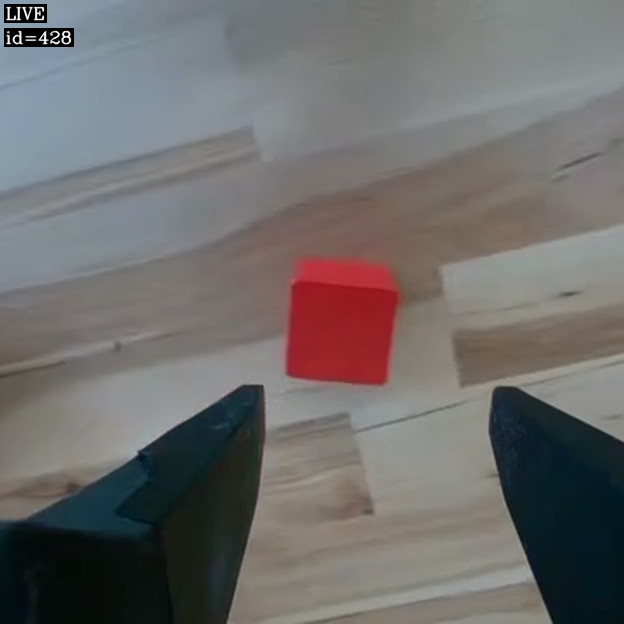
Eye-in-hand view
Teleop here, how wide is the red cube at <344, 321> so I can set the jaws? Approximately 29 millimeters
